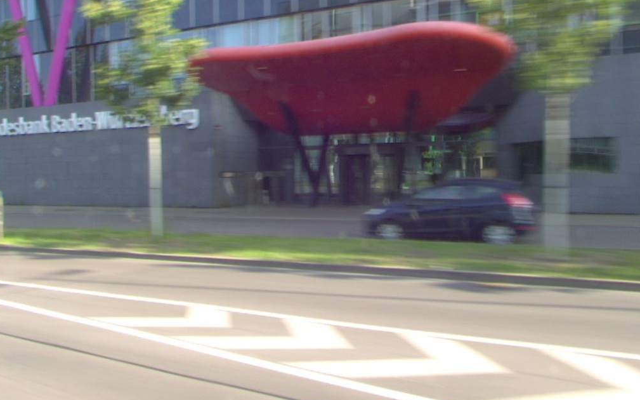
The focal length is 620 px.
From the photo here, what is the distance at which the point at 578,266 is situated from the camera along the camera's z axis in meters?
9.95

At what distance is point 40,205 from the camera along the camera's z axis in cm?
3017

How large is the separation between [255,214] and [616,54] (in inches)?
521

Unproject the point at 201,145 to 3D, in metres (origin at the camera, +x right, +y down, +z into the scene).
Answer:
(-5.20, -2.29, 27.21)

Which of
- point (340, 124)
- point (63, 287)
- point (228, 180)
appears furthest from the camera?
point (228, 180)

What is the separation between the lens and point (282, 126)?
84.2ft

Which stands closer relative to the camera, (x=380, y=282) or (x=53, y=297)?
(x=53, y=297)

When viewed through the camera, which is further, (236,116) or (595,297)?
(236,116)

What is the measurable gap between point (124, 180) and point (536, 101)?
733 inches

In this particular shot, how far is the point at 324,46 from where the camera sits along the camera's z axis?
18.5 m

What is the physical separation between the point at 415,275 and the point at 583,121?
42.5 feet

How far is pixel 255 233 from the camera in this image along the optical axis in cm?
1705

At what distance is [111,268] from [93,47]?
79.5 ft

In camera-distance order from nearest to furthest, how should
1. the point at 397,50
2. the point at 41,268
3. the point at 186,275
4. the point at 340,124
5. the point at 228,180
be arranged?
the point at 186,275, the point at 41,268, the point at 397,50, the point at 340,124, the point at 228,180

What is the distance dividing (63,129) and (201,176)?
8.70 meters

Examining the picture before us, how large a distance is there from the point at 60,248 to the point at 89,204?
17.5 meters

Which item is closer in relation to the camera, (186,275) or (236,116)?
(186,275)

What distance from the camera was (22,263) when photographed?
11.4m

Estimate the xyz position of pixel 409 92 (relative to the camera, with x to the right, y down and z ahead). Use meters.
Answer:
(3.12, -3.61, 21.60)

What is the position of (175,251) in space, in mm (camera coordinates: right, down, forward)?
(-2911, 990, 12567)

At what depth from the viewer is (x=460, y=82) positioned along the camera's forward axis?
20429 millimetres

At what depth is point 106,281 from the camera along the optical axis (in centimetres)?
923

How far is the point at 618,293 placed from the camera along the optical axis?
8.33 meters
